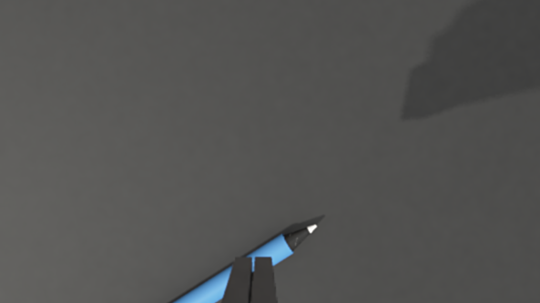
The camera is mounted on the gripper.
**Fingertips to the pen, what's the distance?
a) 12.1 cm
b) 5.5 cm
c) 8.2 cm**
c

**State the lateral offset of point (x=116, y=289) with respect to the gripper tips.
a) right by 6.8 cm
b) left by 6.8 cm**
b

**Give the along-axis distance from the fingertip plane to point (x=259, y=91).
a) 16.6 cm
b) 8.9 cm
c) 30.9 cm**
b

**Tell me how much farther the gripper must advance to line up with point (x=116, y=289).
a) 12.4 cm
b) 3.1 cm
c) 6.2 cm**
c

